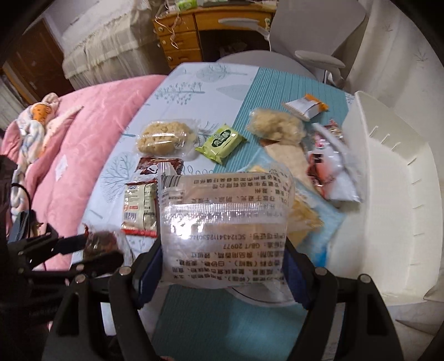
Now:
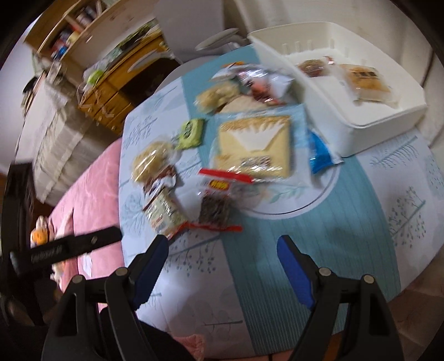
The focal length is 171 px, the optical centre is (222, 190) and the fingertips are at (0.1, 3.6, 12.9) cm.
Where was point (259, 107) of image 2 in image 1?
[304, 178]
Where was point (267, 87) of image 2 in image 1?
[330, 180]
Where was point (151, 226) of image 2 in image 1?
[123, 207]
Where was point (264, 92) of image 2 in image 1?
[322, 180]
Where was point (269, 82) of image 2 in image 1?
[336, 177]
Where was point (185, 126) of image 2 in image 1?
[222, 130]
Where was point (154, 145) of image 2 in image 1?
[178, 126]
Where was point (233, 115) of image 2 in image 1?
[273, 165]
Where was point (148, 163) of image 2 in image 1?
[159, 142]
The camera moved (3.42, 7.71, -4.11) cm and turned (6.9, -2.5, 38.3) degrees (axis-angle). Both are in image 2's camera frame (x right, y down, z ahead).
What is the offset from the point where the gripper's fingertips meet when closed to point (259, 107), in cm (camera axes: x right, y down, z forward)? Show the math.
In image 1: (304, 178)
Lens distortion: too large to triangulate
Estimated depth ≈ 26.2 cm
Right of the camera ≈ 6.3 cm
Down from the camera ≈ -14.2 cm
Offset = (right, down, depth) - fingertips = (6.3, -14.2, 26.2) - (0.1, 3.6, 12.9) = (6.2, -17.8, 13.3) cm
Is that point where the fingertips would close? no
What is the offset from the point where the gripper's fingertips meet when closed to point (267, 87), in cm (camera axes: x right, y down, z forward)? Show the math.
In image 1: (330, 180)
Lens distortion: large, but it has little effect on this depth
Without the rotation = (330, 180) rotated by (-6.9, 2.5, -38.3) degrees = (314, 132)
Disparity in x = 314 - 267 = 47 px
Pixels from centre = 314 - 222 = 92 px
Depth = (focal length · move right - pixels from centre · move ahead) / disparity = (171 · 3.42 - 92 · (-4.11)) / 47 = (584.82 - (-378.12)) / 47 = 962.94 / 47 = 20.5 cm
Right of the camera ≈ 6.4 cm
Down from the camera ≈ -14.7 cm
Offset = (right, down, depth) - fingertips = (6.4, -14.7, 20.5) - (0.1, 3.6, 12.9) = (6.3, -18.3, 7.6) cm
Is that point where the fingertips would close? no
